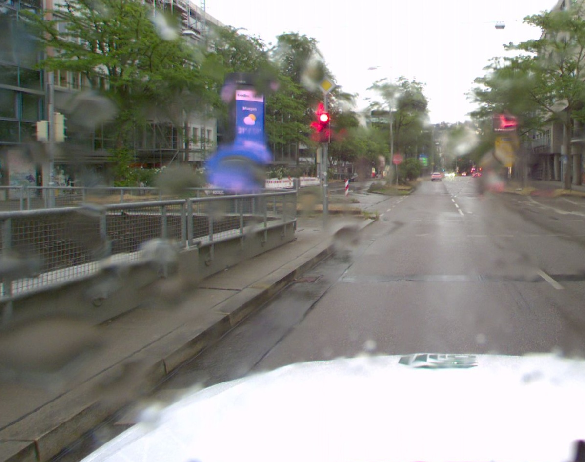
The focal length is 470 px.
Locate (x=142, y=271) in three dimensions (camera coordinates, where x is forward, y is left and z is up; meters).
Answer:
(5.96, 1.51, -0.41)

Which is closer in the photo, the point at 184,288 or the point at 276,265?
the point at 184,288

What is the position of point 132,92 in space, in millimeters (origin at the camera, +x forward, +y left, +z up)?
(34164, 9784, 9018)

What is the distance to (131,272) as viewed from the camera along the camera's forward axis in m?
5.76

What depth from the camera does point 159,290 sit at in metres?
6.28

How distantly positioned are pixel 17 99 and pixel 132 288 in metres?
30.1

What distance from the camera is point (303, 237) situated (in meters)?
11.1

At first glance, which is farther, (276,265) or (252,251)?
(252,251)

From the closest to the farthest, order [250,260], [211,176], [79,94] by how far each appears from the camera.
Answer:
1. [250,260]
2. [79,94]
3. [211,176]

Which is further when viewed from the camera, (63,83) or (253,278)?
(63,83)

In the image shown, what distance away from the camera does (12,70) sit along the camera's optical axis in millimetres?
31068

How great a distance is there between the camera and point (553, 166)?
64.2 meters

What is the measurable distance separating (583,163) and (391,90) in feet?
74.2

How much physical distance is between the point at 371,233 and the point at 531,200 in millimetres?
19097

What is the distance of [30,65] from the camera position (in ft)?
95.7

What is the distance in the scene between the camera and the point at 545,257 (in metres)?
8.13

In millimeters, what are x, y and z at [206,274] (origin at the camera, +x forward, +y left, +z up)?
(7379, 1079, -572)

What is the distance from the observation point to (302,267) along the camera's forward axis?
8094 millimetres

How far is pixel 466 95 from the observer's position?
140 ft

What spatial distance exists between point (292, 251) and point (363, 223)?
6.26m

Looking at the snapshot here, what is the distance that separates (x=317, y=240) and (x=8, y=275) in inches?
266

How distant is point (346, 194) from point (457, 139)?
16.6 metres

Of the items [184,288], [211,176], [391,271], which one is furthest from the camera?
[211,176]
